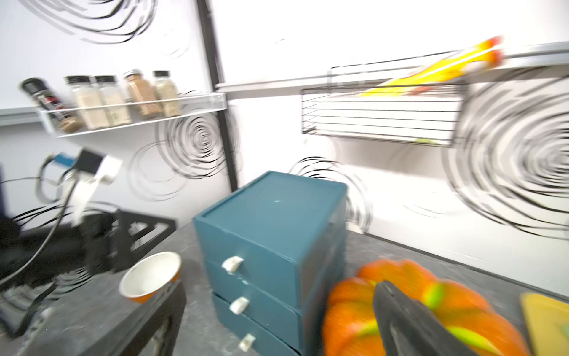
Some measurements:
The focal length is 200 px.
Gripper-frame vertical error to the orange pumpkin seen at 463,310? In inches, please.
For the arm to point straight at the orange pumpkin seen at 463,310, its up/down shift in the gripper frame is 6.1 in down.

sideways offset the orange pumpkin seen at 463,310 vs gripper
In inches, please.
Roughly 8.8 in to the right for the orange pumpkin seen at 463,310.

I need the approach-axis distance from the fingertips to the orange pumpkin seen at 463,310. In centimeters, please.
About 8.8 cm, forward only.

